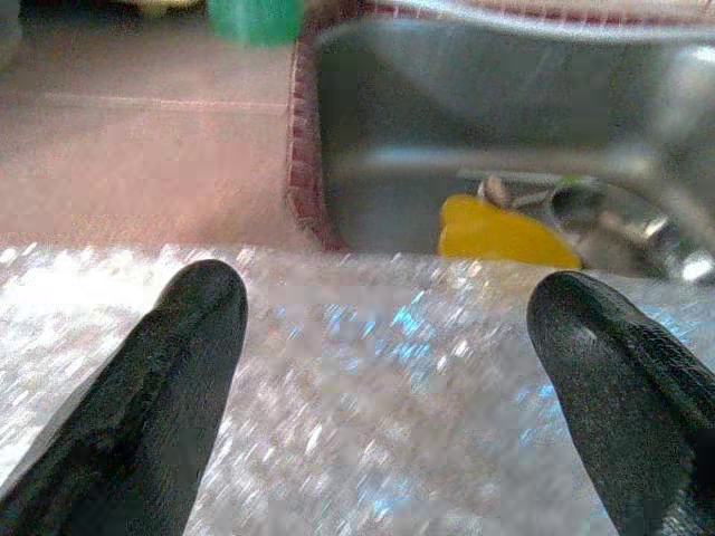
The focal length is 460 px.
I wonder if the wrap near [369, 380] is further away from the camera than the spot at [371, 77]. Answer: No
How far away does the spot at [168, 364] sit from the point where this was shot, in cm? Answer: It's roughly 6cm from the lens.
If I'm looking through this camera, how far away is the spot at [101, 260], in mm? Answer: 153mm.
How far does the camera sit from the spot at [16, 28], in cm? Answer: About 25cm.
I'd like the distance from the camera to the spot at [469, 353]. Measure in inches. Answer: Close to 5in.
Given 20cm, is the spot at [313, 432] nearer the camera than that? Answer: Yes
